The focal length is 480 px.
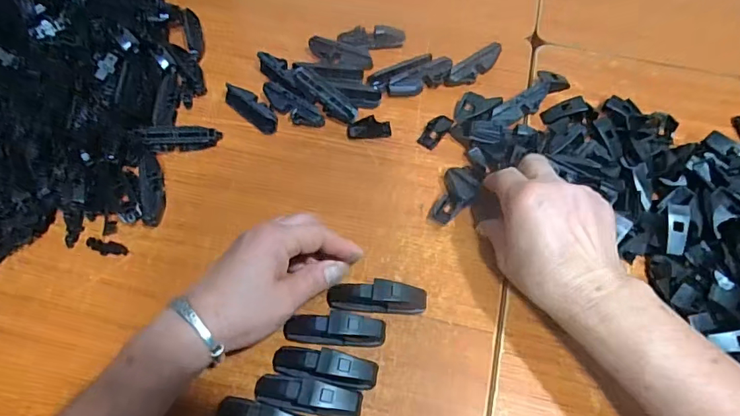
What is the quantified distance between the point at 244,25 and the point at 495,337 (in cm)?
44.8

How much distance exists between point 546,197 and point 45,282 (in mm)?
404

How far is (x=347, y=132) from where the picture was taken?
480 millimetres

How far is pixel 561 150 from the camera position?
1.445ft

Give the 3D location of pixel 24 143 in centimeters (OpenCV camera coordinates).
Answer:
(-29.9, -5.6, 41.7)

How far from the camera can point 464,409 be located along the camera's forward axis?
345 mm

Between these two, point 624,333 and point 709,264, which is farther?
point 709,264

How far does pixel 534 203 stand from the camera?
32.5 cm

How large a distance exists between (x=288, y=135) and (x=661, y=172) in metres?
0.346

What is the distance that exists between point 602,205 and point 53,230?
0.450 metres

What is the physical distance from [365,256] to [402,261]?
0.031 m

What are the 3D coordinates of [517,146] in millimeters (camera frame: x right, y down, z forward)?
(136, -57, 446)

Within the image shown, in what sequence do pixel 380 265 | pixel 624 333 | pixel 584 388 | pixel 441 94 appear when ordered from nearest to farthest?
pixel 624 333, pixel 584 388, pixel 380 265, pixel 441 94

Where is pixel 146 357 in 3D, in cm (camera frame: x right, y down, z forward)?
(-13.2, 8.9, 28.6)

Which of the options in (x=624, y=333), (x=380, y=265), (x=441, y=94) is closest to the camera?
(x=624, y=333)

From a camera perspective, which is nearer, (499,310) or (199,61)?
(499,310)

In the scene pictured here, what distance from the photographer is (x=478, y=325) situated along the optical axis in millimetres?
376

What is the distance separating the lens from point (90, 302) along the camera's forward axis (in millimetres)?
394

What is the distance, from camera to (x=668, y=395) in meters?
0.264

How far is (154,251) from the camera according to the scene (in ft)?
1.375

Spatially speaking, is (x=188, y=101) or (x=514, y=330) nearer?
(x=514, y=330)

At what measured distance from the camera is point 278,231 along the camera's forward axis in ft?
1.114

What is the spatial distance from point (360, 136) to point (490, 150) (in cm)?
12.7
